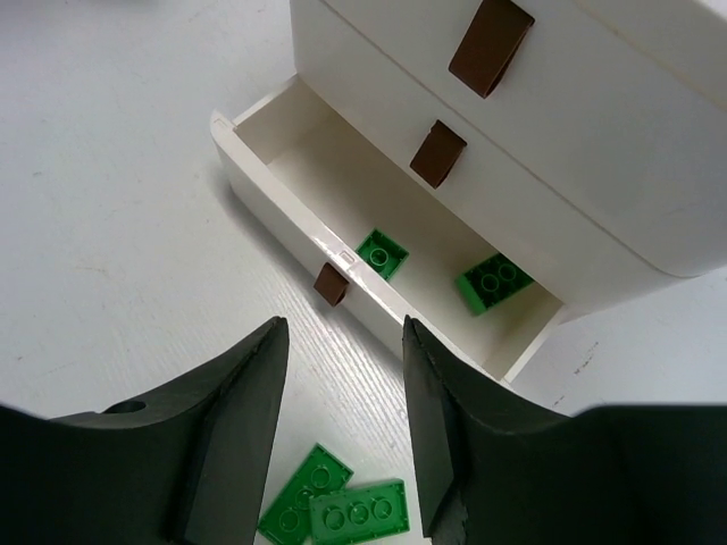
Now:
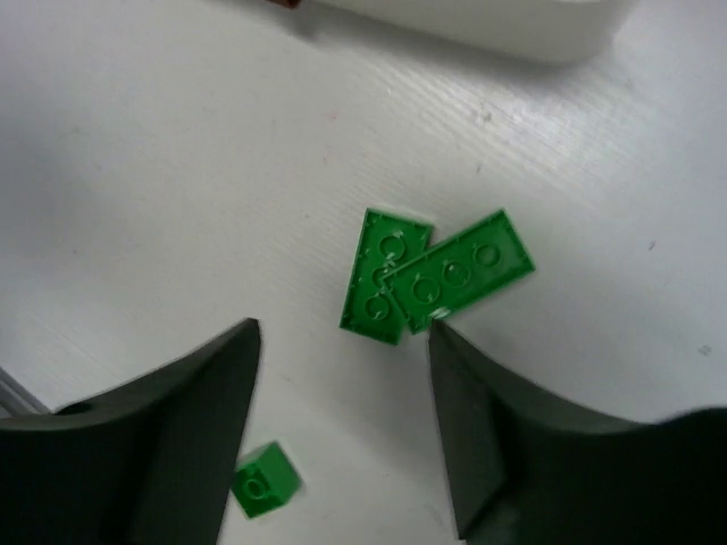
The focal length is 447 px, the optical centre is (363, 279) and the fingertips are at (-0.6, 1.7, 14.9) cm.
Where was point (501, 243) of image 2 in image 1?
[394, 503]
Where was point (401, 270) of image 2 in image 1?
[321, 497]
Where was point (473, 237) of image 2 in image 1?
[378, 492]
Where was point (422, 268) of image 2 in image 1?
[336, 501]
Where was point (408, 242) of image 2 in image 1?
[333, 477]
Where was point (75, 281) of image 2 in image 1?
out of view
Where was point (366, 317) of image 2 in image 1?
[278, 526]
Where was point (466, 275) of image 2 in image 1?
[366, 518]
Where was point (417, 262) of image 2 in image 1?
[335, 496]
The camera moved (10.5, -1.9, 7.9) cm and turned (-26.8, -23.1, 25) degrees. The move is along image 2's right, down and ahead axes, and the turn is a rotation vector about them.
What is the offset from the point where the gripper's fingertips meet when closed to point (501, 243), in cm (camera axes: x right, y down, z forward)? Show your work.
Same point in image 1: (394, 503)
Lens distortion: small
Without the rotation = (394, 503) rotated by (26.8, 23.1, -25) degrees = (629, 220)
Shift in x = 629 - 501 = 128 px
Pixels from centre = 629 - 363 = 266 px
Depth = (focal length * move right - pixels from centre * move ahead) / shift = (447 * 10.5 - 266 * 7.9) / 128 = (4693.5 - 2101.4) / 128 = 2592.1 / 128 = 20.3 cm
Right of the camera = (x - centre x) * depth / focal length = (501 - 363) * 20.3 / 447 = 6.3 cm
Down from the camera = (y - centre y) * depth / focal length = (243 - 279) * 20.3 / 447 = -1.6 cm
Offset = (right, down, depth) - fingertips = (6.3, -1.6, 20.3) - (-0.6, 1.7, 14.9) = (6.9, -3.3, 5.4) cm
Between the fingers? no
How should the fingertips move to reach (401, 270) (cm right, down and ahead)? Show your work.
Same point in image 1: (321, 497)
Lens distortion: small
Without the rotation = (321, 497) rotated by (26.8, 23.1, -25) degrees = (549, 241)
Shift in x = 549 - 401 = 148 px
Pixels from centre = 549 - 363 = 186 px
Depth = (focal length * move right - pixels from centre * move ahead) / shift = (447 * 10.5 - 186 * 7.9) / 148 = (4693.5 - 1469.4) / 148 = 3224.1 / 148 = 21.8 cm
Right of the camera = (x - centre x) * depth / focal length = (401 - 363) * 21.8 / 447 = 1.9 cm
Down from the camera = (y - centre y) * depth / focal length = (270 - 279) * 21.8 / 447 = -0.4 cm
Offset = (right, down, depth) - fingertips = (1.9, -0.4, 21.8) - (-0.6, 1.7, 14.9) = (2.5, -2.1, 6.9) cm
Between the fingers? no
